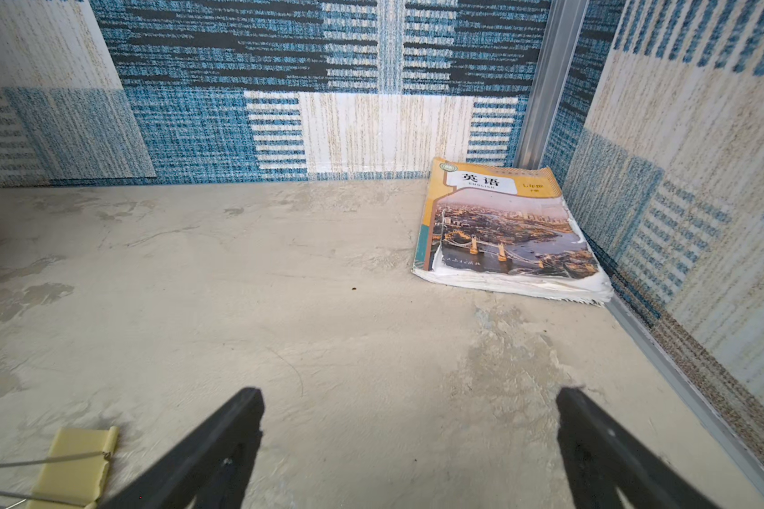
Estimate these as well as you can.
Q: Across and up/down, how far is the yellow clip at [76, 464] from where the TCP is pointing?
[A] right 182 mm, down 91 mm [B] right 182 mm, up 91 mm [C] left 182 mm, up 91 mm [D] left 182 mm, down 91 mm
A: [D] left 182 mm, down 91 mm
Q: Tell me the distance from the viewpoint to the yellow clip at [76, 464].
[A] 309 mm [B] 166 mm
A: [B] 166 mm
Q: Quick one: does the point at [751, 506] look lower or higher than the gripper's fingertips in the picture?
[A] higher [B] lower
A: [B] lower
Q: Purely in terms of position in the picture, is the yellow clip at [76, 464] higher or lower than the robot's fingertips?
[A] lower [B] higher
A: [A] lower
